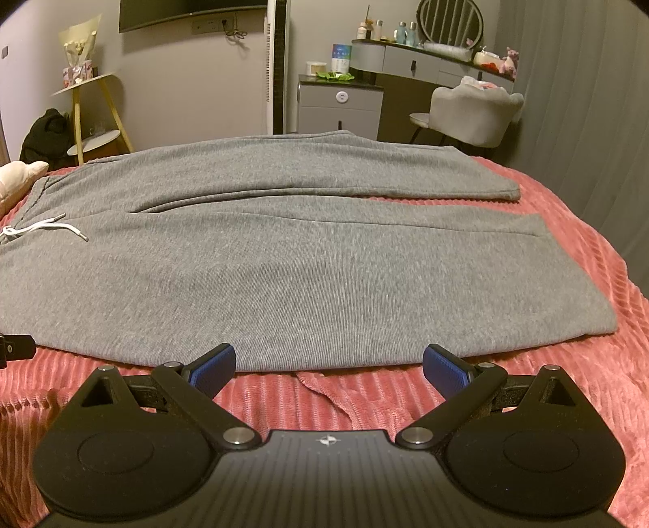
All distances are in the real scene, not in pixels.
> Checking: how far is the spot at pixel 237,159 from the spot at pixel 474,123?
That's roughly 119.6 cm.
> In this photo, does the leg cuffs near 568,264 lie less than 70 cm from the point the shot was taken from? (yes/no)
yes
> Work out whether the spot at pixel 554,133 or the spot at pixel 70,276 is the more distant one.
The spot at pixel 554,133, it's more distant.
